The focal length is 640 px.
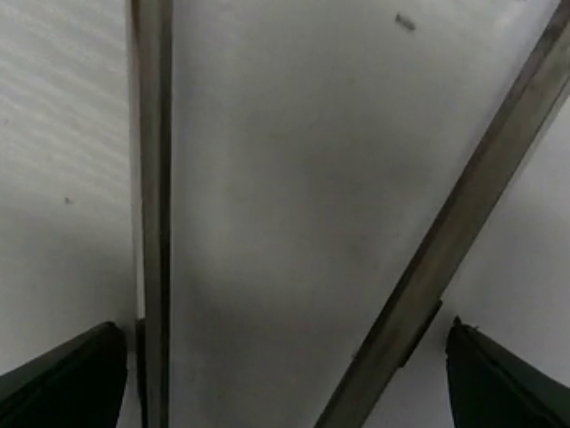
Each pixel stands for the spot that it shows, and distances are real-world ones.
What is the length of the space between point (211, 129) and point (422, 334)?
6.5 cm

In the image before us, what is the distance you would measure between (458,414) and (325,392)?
0.033m

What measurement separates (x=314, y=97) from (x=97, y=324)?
7.1cm

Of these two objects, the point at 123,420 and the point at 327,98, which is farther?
the point at 123,420

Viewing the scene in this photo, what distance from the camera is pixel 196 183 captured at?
0.444 ft

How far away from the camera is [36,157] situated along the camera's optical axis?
139 millimetres

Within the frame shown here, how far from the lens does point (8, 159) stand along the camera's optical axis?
0.139 metres

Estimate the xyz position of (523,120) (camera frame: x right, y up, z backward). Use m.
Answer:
(0.048, 0.019, -0.128)

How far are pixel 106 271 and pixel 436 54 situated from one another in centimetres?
8.4

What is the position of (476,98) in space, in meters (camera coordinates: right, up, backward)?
(0.038, 0.023, -0.127)

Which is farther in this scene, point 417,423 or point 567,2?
point 417,423

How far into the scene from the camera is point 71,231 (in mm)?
142

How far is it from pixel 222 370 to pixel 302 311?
2.5cm

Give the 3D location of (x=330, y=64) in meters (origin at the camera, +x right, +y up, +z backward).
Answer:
(0.009, 0.029, -0.126)

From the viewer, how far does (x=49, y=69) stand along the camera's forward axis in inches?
5.24

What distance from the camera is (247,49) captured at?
0.413 feet

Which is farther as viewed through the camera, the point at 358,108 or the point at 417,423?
the point at 417,423

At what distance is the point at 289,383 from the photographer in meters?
0.149

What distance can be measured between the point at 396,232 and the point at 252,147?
0.116ft

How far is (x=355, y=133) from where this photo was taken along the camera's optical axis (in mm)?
130

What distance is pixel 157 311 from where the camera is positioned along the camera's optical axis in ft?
0.474
